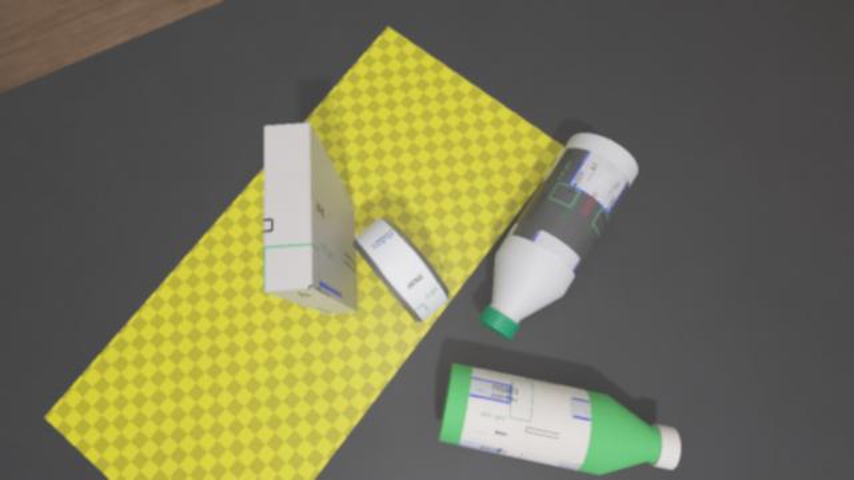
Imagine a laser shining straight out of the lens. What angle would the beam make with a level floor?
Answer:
around 78°
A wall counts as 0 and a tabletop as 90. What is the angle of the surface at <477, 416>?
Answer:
around 82°
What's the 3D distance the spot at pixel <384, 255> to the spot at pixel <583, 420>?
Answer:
around 18 centimetres
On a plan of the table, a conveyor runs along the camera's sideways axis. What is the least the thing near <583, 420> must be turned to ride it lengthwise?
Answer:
around 11°
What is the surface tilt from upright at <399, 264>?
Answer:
around 85°
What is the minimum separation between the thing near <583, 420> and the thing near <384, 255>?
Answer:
around 4 centimetres
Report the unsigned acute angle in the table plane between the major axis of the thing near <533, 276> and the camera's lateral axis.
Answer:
around 56°
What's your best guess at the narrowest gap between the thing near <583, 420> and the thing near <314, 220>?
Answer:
around 9 centimetres
